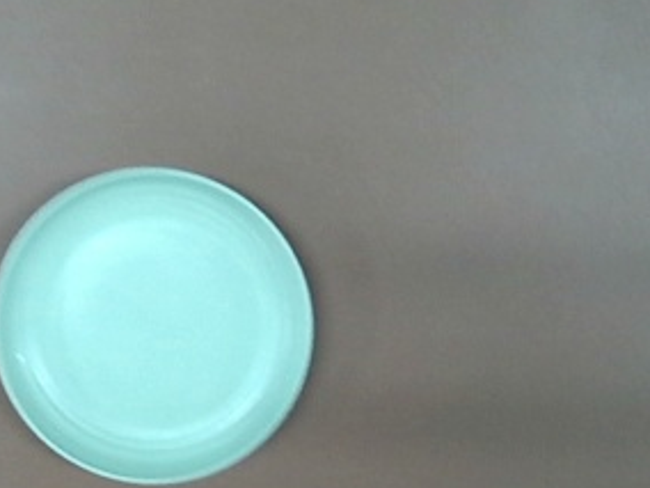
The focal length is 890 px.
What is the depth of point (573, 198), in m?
0.57
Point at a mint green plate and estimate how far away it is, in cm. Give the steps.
Pixel: (152, 324)
Opposite edges: (152, 168), (152, 484)
Size in pixels = 484 - 168 = 316 px
True size ≈ 20.0 cm
Depth = focal length * true size / size in pixels = 890 * 20.0 / 316 = 56.3 cm
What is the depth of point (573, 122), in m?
0.56
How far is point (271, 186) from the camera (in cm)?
56.4
